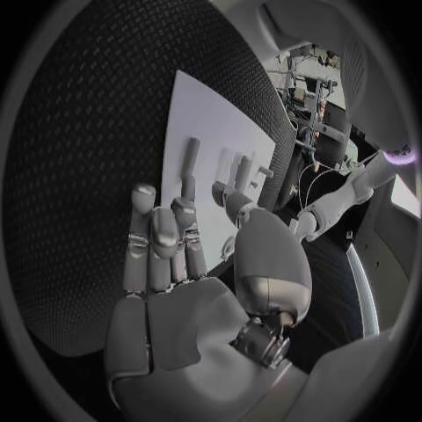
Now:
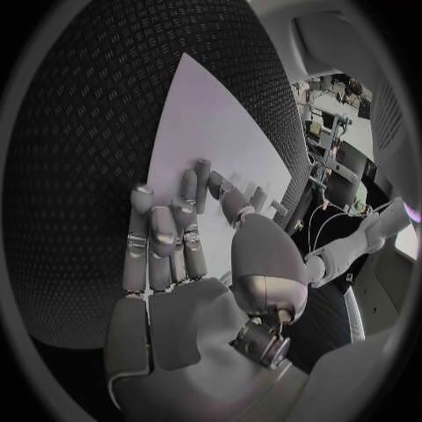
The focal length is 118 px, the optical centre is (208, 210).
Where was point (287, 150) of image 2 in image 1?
[268, 122]
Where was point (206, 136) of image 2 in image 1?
[200, 126]
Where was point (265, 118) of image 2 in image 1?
[243, 100]
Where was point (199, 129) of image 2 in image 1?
[194, 122]
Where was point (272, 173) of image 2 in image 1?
[256, 143]
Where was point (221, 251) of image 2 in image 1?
[222, 215]
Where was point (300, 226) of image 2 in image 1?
[295, 191]
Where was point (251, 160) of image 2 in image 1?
[235, 136]
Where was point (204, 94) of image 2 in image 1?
[195, 96]
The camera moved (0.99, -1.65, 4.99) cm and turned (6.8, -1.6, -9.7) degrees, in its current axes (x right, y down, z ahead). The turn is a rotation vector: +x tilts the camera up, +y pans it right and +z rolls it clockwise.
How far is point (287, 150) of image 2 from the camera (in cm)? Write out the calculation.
Same point in image 1: (268, 122)
Lens distortion: too large to triangulate
Estimated depth ≈ 23.6 cm
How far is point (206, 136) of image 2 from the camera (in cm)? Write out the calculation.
Same point in image 1: (200, 126)
Lens distortion: too large to triangulate
Estimated depth ≈ 11.2 cm
